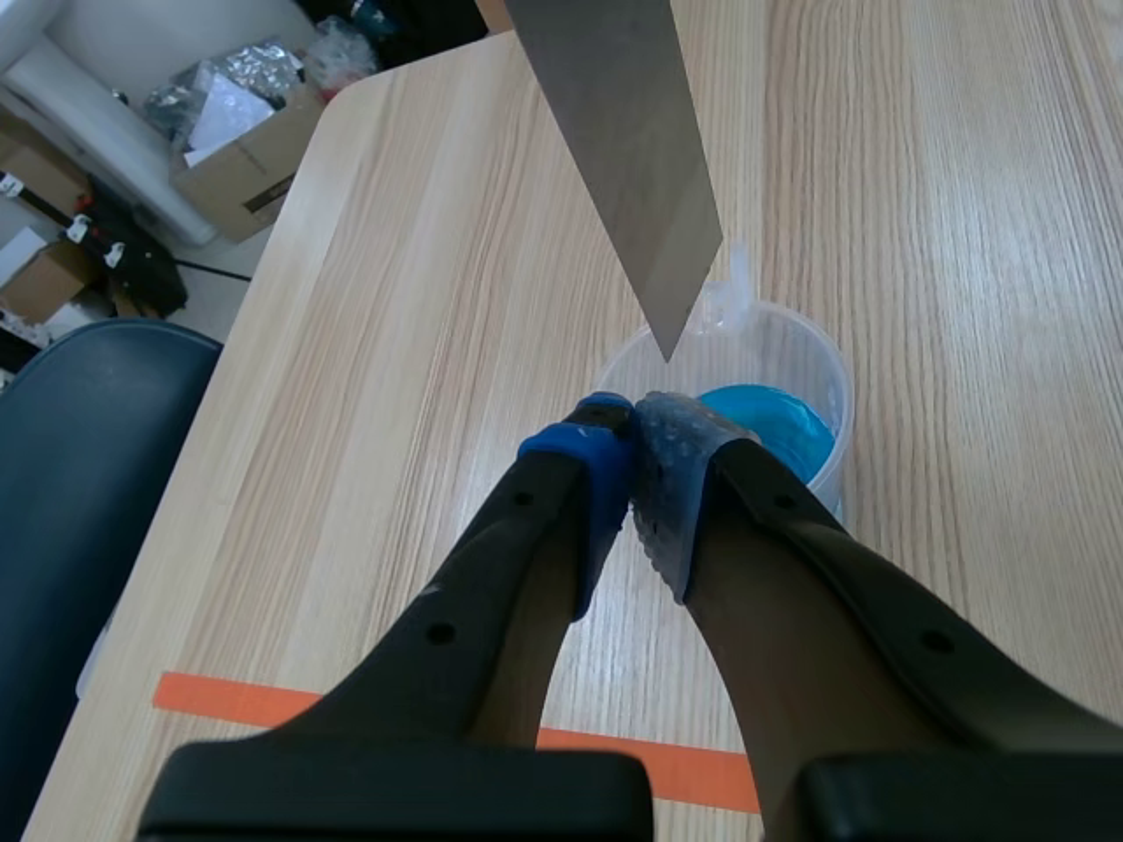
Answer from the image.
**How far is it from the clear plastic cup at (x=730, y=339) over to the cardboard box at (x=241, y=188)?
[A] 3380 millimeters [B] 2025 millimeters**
B

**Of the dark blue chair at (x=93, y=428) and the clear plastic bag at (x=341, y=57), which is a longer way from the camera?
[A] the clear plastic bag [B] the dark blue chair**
A

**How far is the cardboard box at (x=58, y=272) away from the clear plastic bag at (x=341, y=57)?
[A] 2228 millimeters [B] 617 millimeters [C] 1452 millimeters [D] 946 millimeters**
D

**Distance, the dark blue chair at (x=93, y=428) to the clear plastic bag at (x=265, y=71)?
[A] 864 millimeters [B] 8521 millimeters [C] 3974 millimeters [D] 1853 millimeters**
D

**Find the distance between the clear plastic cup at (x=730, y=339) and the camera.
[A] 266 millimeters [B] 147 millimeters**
A

